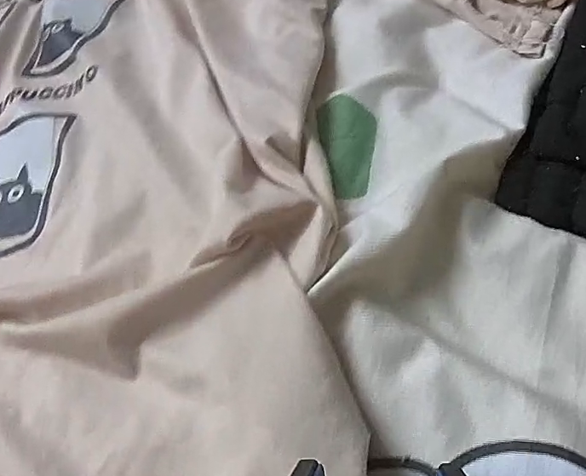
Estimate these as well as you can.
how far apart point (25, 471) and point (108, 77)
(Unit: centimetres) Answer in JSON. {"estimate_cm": 21.1}
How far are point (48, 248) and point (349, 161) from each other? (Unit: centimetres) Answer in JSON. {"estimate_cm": 14.3}
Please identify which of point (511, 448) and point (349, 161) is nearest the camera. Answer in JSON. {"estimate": "point (511, 448)"}
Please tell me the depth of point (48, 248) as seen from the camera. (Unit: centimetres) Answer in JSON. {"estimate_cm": 28.4}
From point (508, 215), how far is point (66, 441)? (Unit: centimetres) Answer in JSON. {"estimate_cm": 19.2}
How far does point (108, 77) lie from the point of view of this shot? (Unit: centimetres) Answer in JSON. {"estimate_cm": 33.9}
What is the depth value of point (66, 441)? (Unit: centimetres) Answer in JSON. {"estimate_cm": 22.7}
